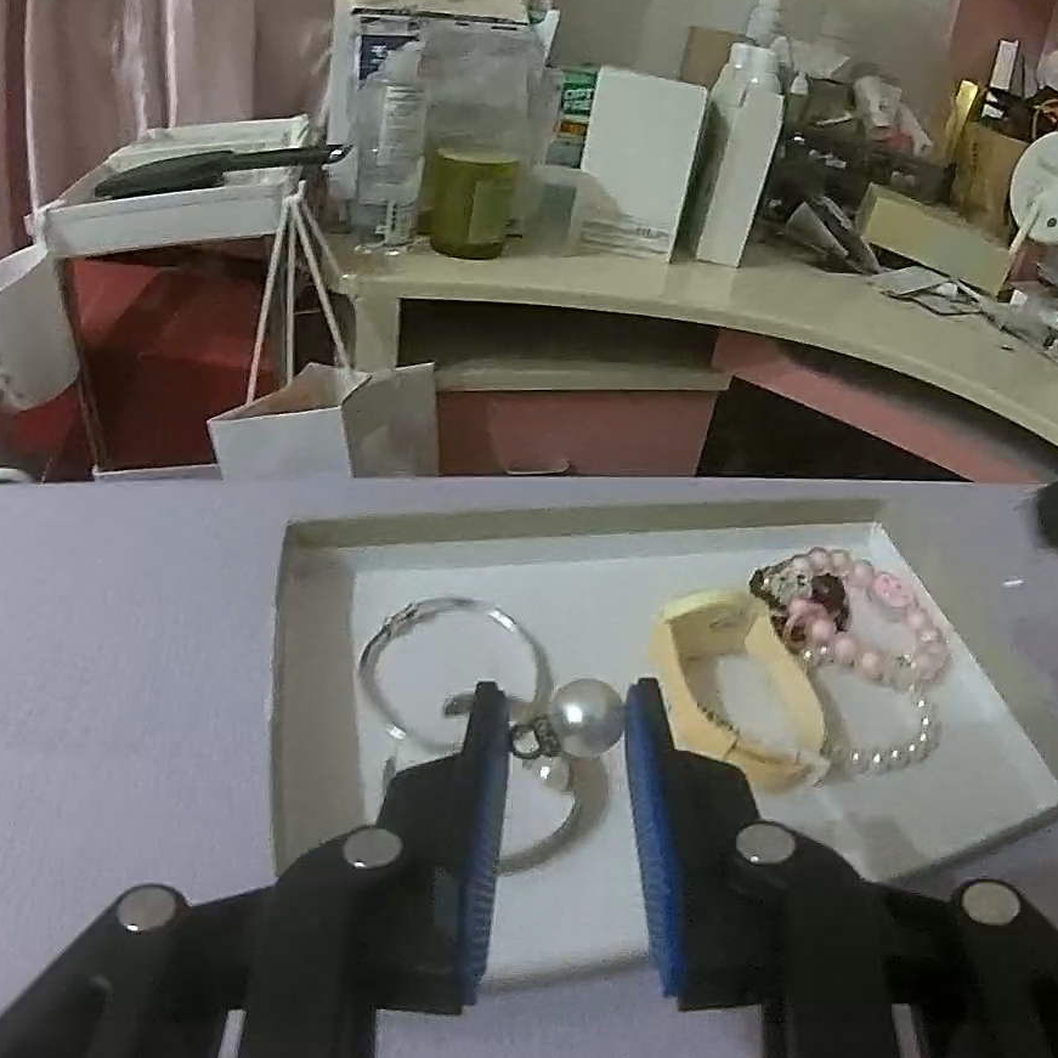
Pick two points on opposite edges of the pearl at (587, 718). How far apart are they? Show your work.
True size ~ 1.4 cm
Opposite edges: (587, 679), (587, 758)
Apparent size = 758 - 679 = 79 px
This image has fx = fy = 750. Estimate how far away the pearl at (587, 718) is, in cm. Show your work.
Distance = focal length * true size / apparent size = 750 * 1.4 / 79 = 13.3 cm
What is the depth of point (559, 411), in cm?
72.9
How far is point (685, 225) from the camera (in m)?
0.759
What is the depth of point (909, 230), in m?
0.831
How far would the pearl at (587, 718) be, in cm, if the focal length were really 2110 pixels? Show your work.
Distance = focal length * true size / apparent size = 2110 * 1.4 / 79 = 37.4 cm
